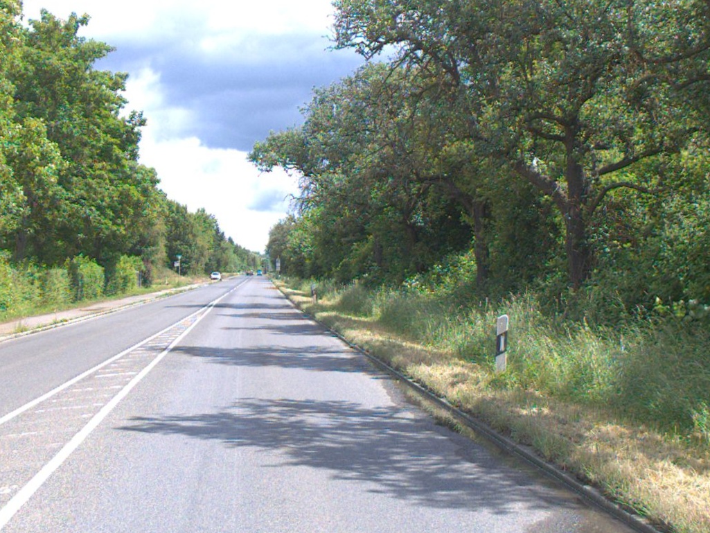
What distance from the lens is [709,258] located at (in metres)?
18.1

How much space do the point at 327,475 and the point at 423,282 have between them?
3296 centimetres

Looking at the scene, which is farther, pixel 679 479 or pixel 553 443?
pixel 553 443

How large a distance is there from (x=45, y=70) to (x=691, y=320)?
127ft

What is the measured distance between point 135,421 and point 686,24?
8553 mm

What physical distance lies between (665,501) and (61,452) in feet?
16.9

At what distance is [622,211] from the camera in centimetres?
2551

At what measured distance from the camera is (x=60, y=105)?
5095 cm

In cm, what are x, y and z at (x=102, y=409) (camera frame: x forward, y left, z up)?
(1265, 289, -156)

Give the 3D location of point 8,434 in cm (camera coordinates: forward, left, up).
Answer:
(1068, 338, -157)

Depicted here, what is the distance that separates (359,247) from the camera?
6680 cm

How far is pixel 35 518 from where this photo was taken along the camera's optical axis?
693 cm

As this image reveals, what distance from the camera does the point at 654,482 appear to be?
24.6ft

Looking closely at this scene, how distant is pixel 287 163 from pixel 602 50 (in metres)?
37.1

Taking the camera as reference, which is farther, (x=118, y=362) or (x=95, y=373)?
(x=118, y=362)

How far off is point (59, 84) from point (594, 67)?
39705 mm

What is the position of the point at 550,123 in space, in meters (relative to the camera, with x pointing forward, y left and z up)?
(22.75, -3.88, 2.72)

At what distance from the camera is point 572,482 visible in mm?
8787

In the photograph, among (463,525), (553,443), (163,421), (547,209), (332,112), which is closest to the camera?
(463,525)

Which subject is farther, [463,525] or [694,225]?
[694,225]

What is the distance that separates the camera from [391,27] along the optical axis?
73.1 ft

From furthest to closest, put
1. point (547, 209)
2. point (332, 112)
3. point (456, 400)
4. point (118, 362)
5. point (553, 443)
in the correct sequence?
point (332, 112), point (547, 209), point (118, 362), point (456, 400), point (553, 443)

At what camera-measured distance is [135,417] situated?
39.2ft
